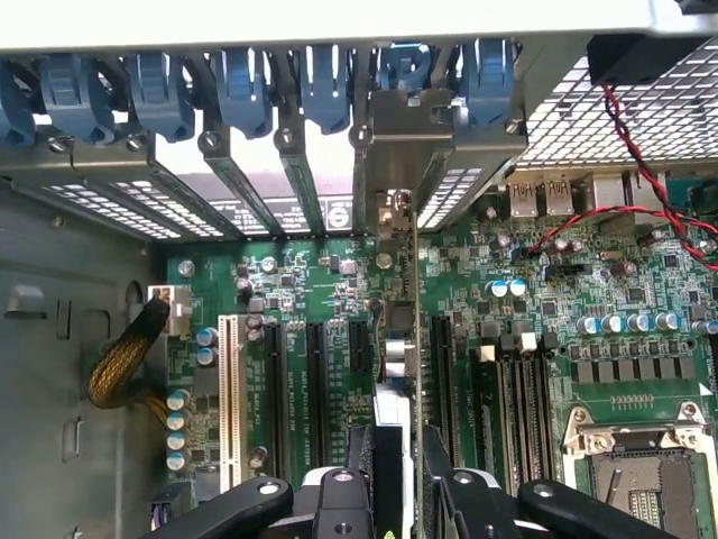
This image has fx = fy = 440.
What's the depth of pixel (21, 273) in this frame (millimeters)? Answer: 136
Tell me how far it is between pixel (66, 515) and pixel (680, 170). Use millimeters. Answer: 293
From where this photo was taken, how far away is pixel (66, 515) (millimeters)? Answer: 152
Where along the depth axis is pixel (689, 179), counting from the camera (millimeters)? Answer: 222
So is pixel (498, 465) further from the camera than 130 mm, would you say? Return a boolean. Answer: true
Does pixel (661, 227) appear deeper in the image than pixel (632, 137)? Return a boolean. Answer: true
What's the z-distance of pixel (680, 170) from the camera (millimeters)? Answer: 207
What is the distance between pixel (689, 179) and pixel (632, 137), measured point to point (millimeters)? Answer: 82
